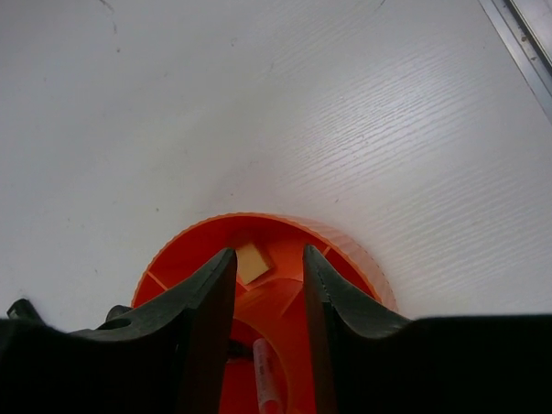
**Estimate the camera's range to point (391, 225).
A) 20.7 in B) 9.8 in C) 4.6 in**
B

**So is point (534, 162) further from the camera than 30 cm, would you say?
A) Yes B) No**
B

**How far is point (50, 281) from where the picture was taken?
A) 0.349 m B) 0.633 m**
A

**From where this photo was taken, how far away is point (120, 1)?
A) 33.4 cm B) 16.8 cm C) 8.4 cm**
A

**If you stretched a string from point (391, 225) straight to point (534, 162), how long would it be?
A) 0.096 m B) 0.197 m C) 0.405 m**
A

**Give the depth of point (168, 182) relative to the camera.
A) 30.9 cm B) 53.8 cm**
A

